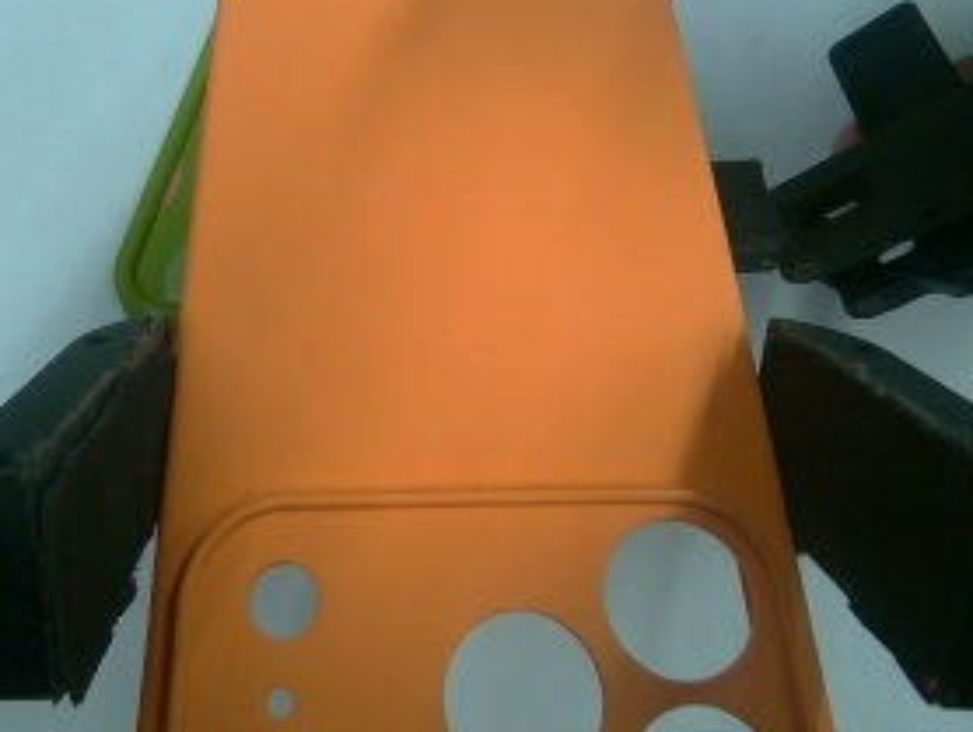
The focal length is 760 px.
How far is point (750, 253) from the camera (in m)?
0.15
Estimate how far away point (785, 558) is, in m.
0.08
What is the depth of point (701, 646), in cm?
18.3
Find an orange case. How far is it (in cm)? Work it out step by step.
Location: (467, 390)
Opposite edges: (184, 315), (741, 312)
Span in the image = √((741 - 184)² + (315 - 312)²) = 557 px
Physical span ≈ 6.5 cm
Depth = focal length × physical span / span in the image = 760 × 6.5 / 557 = 8.9 cm
